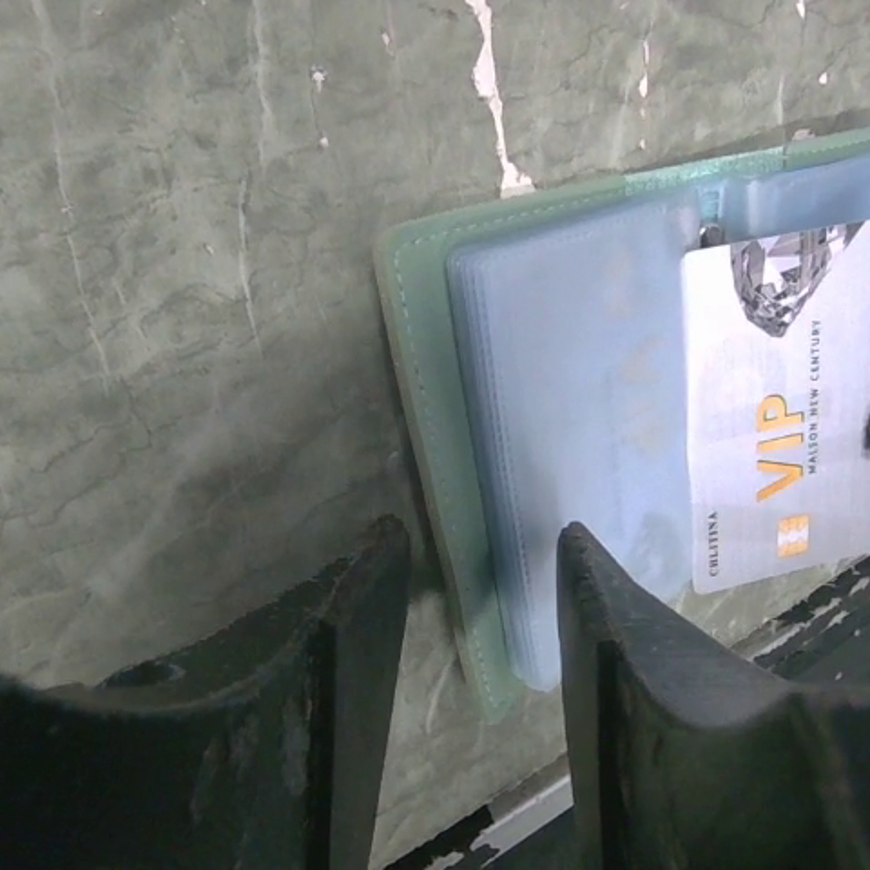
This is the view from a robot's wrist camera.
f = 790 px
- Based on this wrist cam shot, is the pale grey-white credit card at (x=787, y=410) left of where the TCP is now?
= Nope
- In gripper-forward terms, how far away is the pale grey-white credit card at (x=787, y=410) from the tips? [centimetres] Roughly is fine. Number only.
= 4
